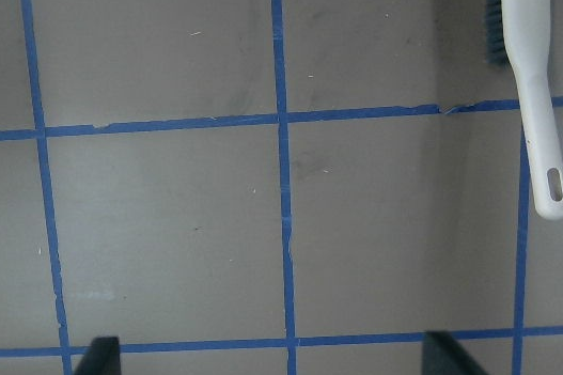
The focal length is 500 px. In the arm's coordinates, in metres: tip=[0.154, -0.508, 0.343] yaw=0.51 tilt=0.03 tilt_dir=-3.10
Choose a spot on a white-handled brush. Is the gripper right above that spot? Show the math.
White-handled brush: pixel (525, 37)
Where the gripper would land: (255, 193)
Gap right in the picture ≈ 0.233 m
Gap up in the picture ≈ 0.139 m
Picture right, in the arm's axes = (cos(yaw), sin(yaw)) = (cos(0.51), sin(0.51)) = (0.873, 0.488)
Picture up, in the arm's axes = (-sin(yaw), cos(yaw)) = (-0.488, 0.873)
Move = gap right × picture right + gap up × picture up = 0.233 × (0.873, 0.488) + 0.139 × (-0.488, 0.873) = (0.136, 0.235) m
Target = tip + move = (0.154, -0.508) + (0.136, 0.235) = (0.290, -0.273) m
Distance to move = √(0.136² + 0.235²) = 0.272 m
Lined up (within 0.02 m)? 0.272 ≥ 0.02, so no
